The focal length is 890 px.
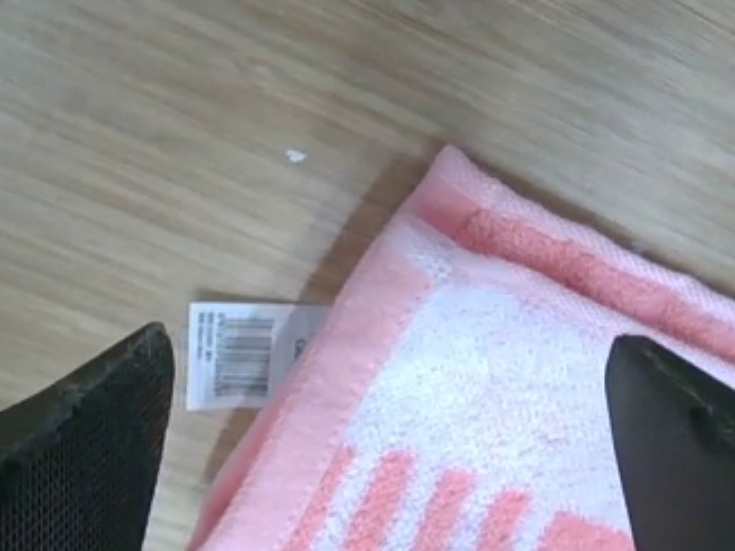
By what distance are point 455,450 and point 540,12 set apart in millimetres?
108

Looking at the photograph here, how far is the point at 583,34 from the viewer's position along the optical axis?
0.179 metres

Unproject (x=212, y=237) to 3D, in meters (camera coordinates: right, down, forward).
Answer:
(-0.034, -0.009, 0.200)

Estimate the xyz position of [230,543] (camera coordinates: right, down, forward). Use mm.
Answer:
(-32, 62, 209)

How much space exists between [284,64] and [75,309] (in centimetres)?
7.6

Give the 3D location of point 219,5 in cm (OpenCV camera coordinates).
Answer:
(-3.0, -5.4, 17.6)

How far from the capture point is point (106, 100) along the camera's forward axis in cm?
18.5

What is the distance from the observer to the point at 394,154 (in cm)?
19.1

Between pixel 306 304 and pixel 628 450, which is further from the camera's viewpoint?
pixel 306 304

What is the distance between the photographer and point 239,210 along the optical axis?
19.7 cm

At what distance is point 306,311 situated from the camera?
0.209m

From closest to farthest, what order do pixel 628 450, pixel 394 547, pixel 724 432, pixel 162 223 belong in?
pixel 724 432, pixel 628 450, pixel 162 223, pixel 394 547

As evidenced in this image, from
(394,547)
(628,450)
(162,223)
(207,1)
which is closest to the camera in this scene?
(628,450)

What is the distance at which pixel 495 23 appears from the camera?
0.584 feet

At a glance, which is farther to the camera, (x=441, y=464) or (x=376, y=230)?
(x=441, y=464)

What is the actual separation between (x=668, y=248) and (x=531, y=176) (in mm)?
38

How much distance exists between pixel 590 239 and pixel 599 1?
0.171 feet

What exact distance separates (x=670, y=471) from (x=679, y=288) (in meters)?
0.098

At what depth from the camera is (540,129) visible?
0.619ft

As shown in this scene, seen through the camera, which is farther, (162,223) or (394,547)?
(394,547)

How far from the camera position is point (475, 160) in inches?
7.59

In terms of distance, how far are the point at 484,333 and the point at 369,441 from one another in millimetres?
38

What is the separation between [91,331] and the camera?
8.29 inches
